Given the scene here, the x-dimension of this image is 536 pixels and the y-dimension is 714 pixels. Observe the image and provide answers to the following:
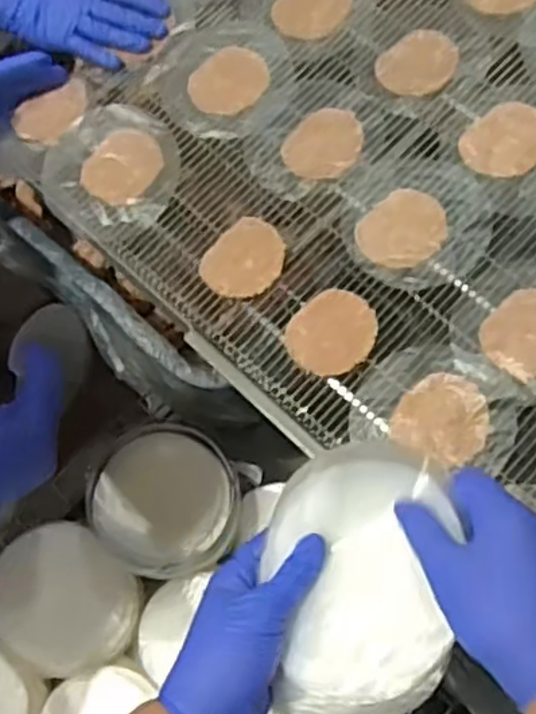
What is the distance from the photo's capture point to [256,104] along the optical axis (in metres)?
0.709

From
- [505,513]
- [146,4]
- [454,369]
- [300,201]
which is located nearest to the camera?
[505,513]

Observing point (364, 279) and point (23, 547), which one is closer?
point (364, 279)

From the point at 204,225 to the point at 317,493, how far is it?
0.289 meters

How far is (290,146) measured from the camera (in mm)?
685

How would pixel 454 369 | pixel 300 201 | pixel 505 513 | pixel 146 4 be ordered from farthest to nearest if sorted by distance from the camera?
pixel 146 4
pixel 300 201
pixel 454 369
pixel 505 513

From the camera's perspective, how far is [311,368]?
0.619 metres

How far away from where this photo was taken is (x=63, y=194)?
700 mm

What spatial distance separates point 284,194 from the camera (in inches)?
26.56

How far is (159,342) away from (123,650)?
1.000 ft

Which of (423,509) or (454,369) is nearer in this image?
(423,509)

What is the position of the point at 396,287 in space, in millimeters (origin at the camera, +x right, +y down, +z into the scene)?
(104, -56, 638)

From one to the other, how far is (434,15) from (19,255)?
1.827 feet

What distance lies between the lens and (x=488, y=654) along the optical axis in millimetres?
407

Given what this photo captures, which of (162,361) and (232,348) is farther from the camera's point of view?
(162,361)

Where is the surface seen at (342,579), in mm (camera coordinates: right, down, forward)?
(45, 133, 473)

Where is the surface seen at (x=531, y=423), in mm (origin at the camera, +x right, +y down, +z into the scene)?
(197, 50, 588)

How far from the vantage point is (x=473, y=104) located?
0.683m

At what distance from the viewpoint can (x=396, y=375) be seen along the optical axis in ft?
2.017

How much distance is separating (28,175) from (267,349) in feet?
0.911

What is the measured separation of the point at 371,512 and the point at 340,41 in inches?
17.93

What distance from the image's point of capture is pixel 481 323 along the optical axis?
24.19 inches

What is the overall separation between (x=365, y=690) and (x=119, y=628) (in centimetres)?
41.0
